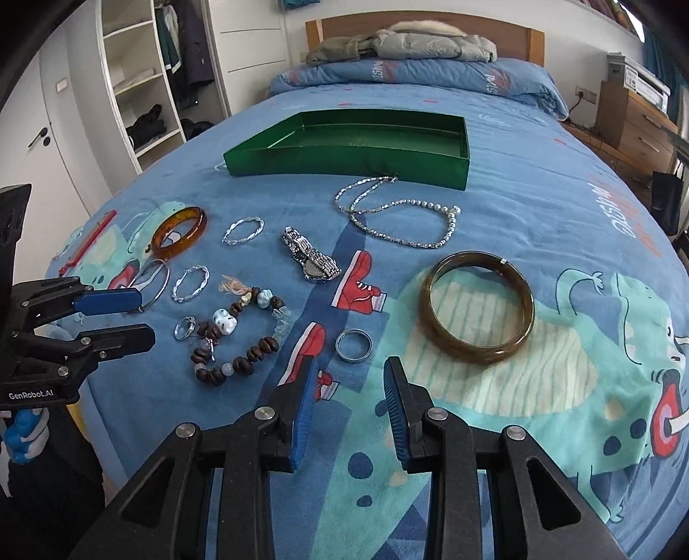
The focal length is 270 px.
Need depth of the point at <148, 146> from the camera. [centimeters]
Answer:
89.3 cm
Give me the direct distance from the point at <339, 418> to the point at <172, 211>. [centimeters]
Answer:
33.8 cm
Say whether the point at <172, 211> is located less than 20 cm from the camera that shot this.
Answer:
No
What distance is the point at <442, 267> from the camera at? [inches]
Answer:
6.4 in
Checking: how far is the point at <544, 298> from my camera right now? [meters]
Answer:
0.146 m
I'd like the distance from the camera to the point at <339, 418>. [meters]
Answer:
0.122 m
